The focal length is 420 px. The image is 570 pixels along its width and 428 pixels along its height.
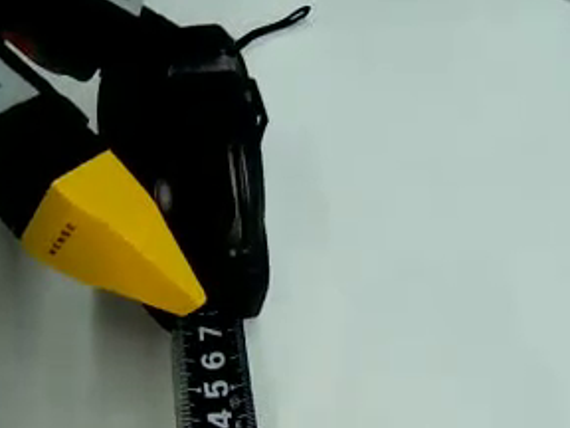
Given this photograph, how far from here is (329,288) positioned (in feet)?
0.52

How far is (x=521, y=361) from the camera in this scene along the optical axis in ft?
0.47

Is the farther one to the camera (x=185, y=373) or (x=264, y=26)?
(x=264, y=26)

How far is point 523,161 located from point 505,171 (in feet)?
0.07

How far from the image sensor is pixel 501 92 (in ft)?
0.86

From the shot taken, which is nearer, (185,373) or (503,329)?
(185,373)

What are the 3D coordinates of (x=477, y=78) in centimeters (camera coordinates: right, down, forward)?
(13.7, -10.5, 27.0)

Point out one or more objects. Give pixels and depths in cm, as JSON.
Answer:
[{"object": "blade", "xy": [218, 421], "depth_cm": 11.2}, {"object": "case", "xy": [200, 157], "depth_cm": 10.8}]

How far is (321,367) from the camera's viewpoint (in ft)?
0.46

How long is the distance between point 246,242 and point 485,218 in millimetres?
128

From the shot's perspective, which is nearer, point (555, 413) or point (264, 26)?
point (555, 413)

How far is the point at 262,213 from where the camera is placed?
123 millimetres

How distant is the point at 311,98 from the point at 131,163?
15.0 centimetres

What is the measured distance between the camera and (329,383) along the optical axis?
136 mm

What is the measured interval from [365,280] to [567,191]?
14.9 centimetres

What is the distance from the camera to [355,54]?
0.894 feet

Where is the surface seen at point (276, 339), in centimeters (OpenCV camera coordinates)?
(-0.3, 4.5, 14.5)

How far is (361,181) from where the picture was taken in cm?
19.6
